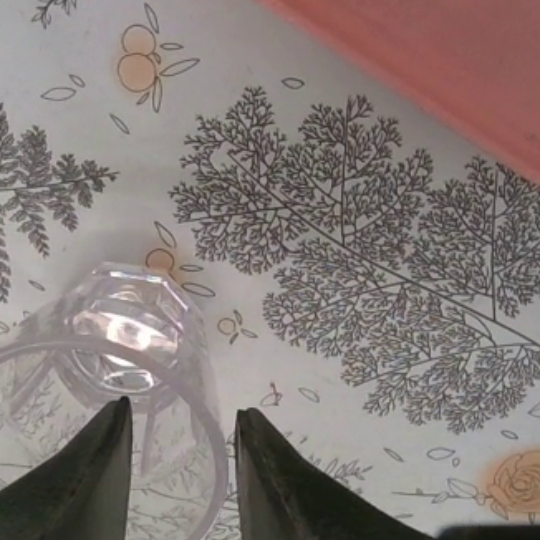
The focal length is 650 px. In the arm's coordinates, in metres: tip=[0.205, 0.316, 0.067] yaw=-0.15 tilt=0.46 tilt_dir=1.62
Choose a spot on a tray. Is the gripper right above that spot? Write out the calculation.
Tray: pixel (519, 42)
Going straight down, the gripper lands at: (203, 326)
Offset right in the image ≈ 0.078 m
Offset up in the image ≈ 0.080 m
Image right, in the arm's axes = (cos(yaw), sin(yaw)) = (cos(-0.15), sin(-0.15)) = (0.989, -0.149)
Image up, in the arm's axes = (-sin(yaw), cos(yaw)) = (0.149, 0.989)
Move = offset right × image right + offset up × image up = 0.078 × (0.989, -0.149) + 0.080 × (0.149, 0.989) = (0.089, 0.067) m
Goal = tip + move = (0.205, 0.316) + (0.089, 0.067) = (0.294, 0.383) m
Length of the move = √(0.089² + 0.067²) = 0.111 m
Lined up (within 0.02 m)? 0.111 ≥ 0.02, so no
